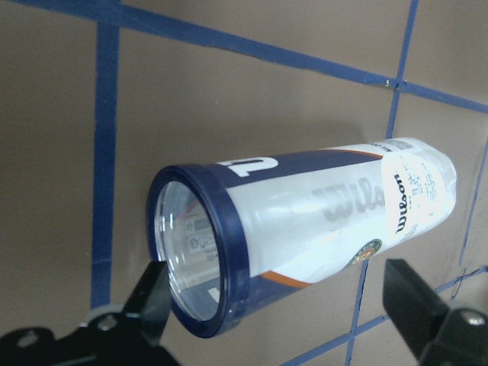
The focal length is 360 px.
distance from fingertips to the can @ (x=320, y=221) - 3.0cm
